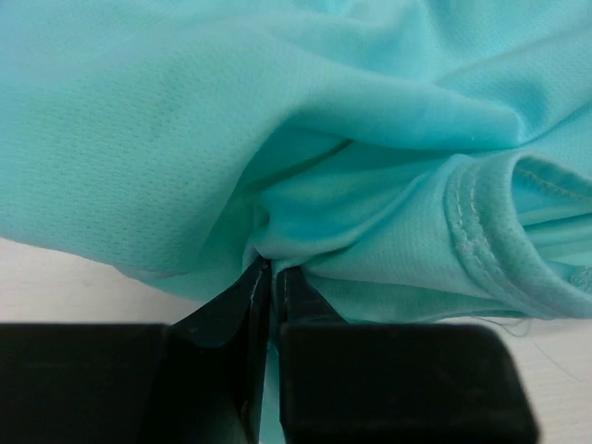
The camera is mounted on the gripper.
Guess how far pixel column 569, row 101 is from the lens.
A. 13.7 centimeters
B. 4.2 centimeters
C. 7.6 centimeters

A

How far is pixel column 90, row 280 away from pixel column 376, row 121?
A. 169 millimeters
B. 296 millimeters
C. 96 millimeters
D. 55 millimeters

A

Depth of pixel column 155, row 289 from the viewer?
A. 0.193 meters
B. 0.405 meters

A

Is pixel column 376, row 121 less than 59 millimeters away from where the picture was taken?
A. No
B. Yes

A

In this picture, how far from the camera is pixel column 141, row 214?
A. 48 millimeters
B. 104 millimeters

B

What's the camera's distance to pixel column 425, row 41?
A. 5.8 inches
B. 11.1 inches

A

